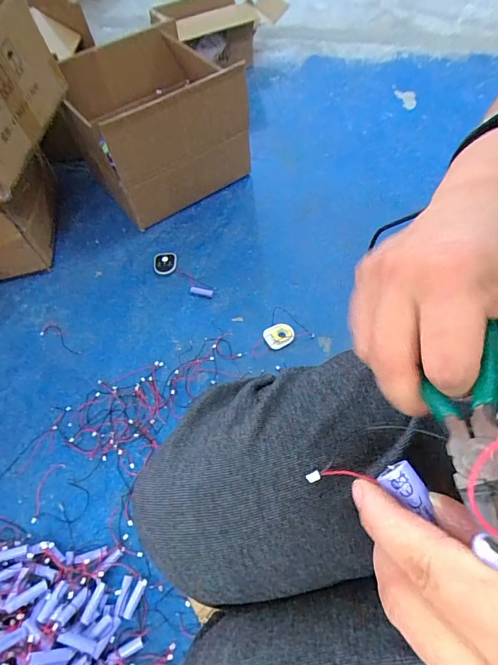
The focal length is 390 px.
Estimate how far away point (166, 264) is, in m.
0.898
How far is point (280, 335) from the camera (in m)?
0.789
